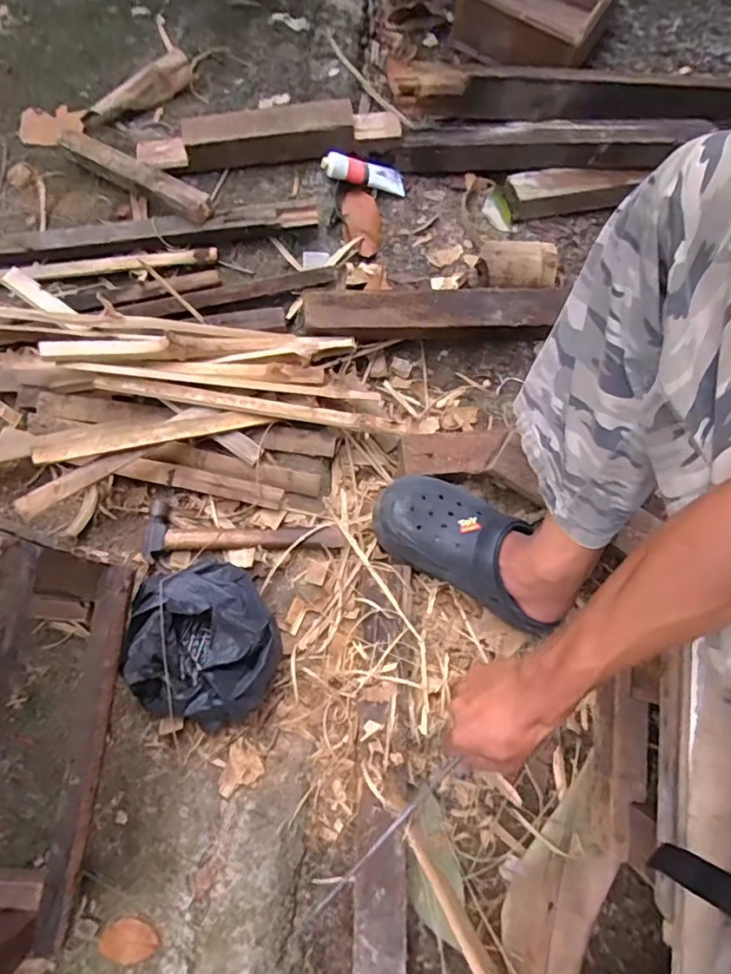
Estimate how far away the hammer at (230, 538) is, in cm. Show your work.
Opposite edges: (142, 545), (342, 534)
Real size across the view ≈ 24.9 cm
Size in the image = √((342 − 142)² + (545 − 534)²) = 200 px
Focal length ≈ 540 px
Depth = focal length × real size / size in the image = 540 × 24.9 / 200 = 67.2 cm
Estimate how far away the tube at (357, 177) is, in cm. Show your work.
Opposite edges: (320, 163), (405, 185)
Real size across the view ≈ 13.7 cm
Size in the image = √((405 − 320)² + (185 − 163)²) = 88 px
Depth = focal length × real size / size in the image = 540 × 13.7 / 88 = 84.1 cm
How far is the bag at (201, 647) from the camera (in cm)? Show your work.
Opposite edges: (205, 561), (205, 731)
Real size across the view ≈ 19.4 cm
Size in the image = 731 − 561 = 170 px
Depth = focal length × real size / size in the image = 540 × 19.4 / 170 = 61.6 cm
